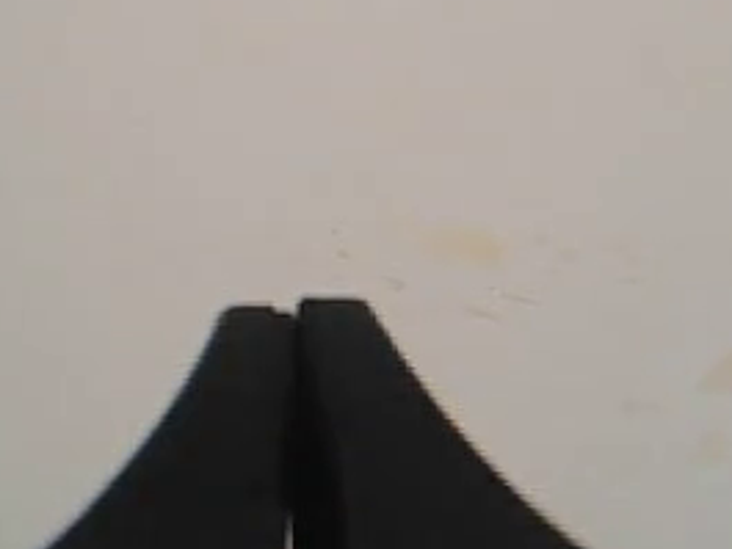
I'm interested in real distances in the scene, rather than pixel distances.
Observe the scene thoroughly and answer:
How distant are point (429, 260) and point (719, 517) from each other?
0.12 metres

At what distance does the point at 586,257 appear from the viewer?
1.459 ft

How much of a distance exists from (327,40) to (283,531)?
0.48m

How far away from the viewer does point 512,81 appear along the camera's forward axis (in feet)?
1.76

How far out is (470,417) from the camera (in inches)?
15.30

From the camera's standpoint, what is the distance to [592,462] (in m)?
0.38

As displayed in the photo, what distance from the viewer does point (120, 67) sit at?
55.1 cm

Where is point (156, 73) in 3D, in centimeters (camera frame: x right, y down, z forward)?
(-8.6, -8.2, 54.6)

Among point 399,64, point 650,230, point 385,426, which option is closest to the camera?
point 385,426

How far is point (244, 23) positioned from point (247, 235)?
15.7cm

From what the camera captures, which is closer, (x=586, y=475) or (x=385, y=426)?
(x=385, y=426)

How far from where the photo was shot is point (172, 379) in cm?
40.3

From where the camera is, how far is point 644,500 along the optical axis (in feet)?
1.20

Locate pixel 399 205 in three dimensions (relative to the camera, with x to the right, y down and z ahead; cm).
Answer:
(1.1, -2.4, 47.0)

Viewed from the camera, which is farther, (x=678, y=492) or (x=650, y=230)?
(x=650, y=230)

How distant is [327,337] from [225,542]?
0.03 metres

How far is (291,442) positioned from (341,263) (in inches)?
13.43

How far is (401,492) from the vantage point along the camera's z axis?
0.281ft

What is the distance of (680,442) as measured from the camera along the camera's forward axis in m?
0.38

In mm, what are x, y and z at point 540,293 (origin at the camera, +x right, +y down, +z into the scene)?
(54, 6, 431)

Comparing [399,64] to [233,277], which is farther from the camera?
[399,64]

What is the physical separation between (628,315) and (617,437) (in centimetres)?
5.2

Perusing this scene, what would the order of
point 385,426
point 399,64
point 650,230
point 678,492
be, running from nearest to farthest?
1. point 385,426
2. point 678,492
3. point 650,230
4. point 399,64
